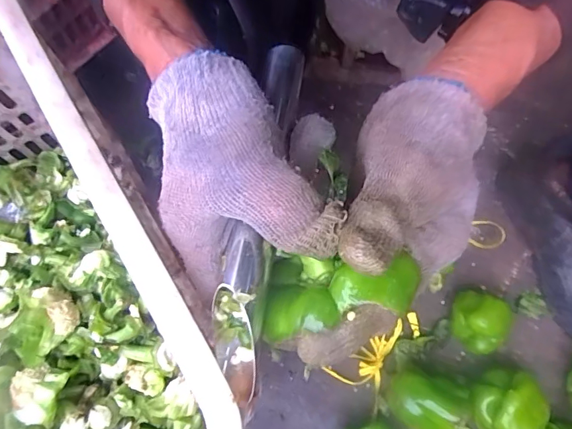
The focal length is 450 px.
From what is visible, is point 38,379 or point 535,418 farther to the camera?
point 535,418

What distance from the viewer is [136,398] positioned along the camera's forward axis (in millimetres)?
382

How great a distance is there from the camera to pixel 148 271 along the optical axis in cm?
21.0

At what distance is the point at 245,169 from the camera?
8.03 inches

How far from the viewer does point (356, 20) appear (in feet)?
1.81

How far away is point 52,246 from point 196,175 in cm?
28.1

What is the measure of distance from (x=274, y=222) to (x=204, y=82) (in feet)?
0.26

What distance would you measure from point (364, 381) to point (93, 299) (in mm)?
344

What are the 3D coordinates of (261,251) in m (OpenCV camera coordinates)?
(-0.012, 0.018, 0.218)

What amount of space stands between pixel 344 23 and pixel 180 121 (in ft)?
1.35

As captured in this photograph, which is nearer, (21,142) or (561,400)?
(21,142)

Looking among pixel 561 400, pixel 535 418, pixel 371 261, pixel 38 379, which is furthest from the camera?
pixel 561 400

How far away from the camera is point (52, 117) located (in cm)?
23.2

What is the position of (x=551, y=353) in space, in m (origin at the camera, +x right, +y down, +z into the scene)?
(0.346, 0.182, 0.590)

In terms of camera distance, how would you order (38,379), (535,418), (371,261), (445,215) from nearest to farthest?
(371,261) → (445,215) → (38,379) → (535,418)

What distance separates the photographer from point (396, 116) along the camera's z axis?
22.7cm

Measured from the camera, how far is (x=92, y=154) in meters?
0.22

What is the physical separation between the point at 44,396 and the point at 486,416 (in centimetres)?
45.2

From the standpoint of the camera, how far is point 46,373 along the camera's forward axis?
1.221 ft

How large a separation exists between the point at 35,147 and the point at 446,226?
0.41 m

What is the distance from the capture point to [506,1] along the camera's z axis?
0.877ft

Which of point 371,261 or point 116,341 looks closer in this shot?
point 371,261

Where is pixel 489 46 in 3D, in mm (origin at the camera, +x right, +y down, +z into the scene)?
(116, -95, 257)
